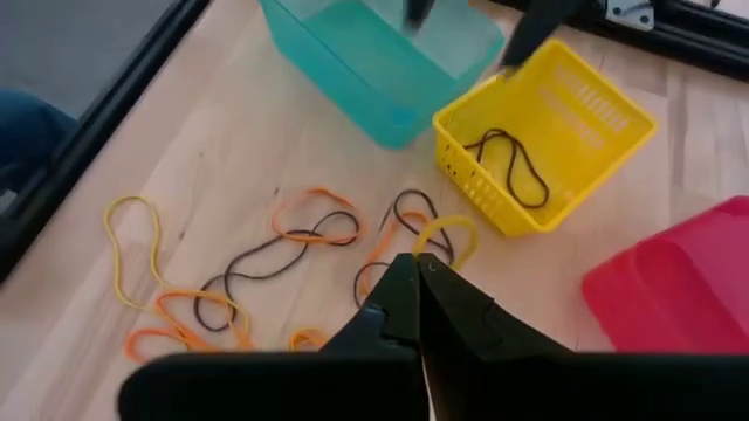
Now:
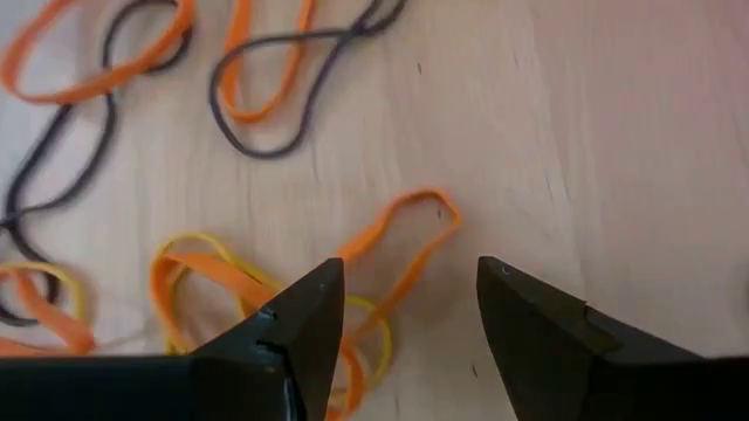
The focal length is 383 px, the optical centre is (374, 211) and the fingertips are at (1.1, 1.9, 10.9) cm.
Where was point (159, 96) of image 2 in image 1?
[328, 256]
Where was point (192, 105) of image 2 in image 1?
[342, 269]
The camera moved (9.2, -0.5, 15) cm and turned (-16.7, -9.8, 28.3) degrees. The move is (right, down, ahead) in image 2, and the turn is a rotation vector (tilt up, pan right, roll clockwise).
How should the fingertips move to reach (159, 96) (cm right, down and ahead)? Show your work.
Match in image 1: (328, 256)
Lens distortion: small
Without the rotation = (328, 256) rotated by (16.7, 9.8, -28.3) degrees = (391, 148)
Parallax in x = 391 − 159 = 232 px
Pixels from centre = 391 − 374 = 17 px
Depth = (focal length × move right − pixels from centre × move ahead) / parallax = (383 × 9.2 − 17 × 15) / 232 = (3523.6 − 255) / 232 = 3268.6 / 232 = 14.1 cm
Right of the camera = (x − centre x) × depth / focal length = (159 − 374) × 14.1 / 383 = -7.9 cm
Down from the camera = (y − centre y) × depth / focal length = (96 − 211) × 14.1 / 383 = -4.2 cm
From the fingertips = (right, down, depth) − fingertips = (-7.9, -4.2, 14.1) − (1.1, 1.9, 10.9) = (-9.0, -6.1, 3.2) cm
Is that point where the fingertips would close? no
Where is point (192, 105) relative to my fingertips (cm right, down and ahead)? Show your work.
Match in image 1: (342, 269)
Lens distortion: small
Without the rotation = (342, 269) rotated by (16.7, 9.8, -28.3) degrees = (410, 153)
Parallax in x = 410 − 192 = 218 px
Pixels from centre = 410 − 374 = 36 px
Depth = (focal length × move right − pixels from centre × move ahead) / parallax = (383 × 9.2 − 36 × 15) / 218 = (3523.6 − 540) / 218 = 2983.6 / 218 = 13.7 cm
Right of the camera = (x − centre x) × depth / focal length = (192 − 374) × 13.7 / 383 = -6.5 cm
Down from the camera = (y − centre y) × depth / focal length = (105 − 211) × 13.7 / 383 = -3.8 cm
From the fingertips = (right, down, depth) − fingertips = (-6.5, -3.8, 13.7) − (1.1, 1.9, 10.9) = (-7.6, -5.7, 2.8) cm
Is that point where the fingertips would close? no
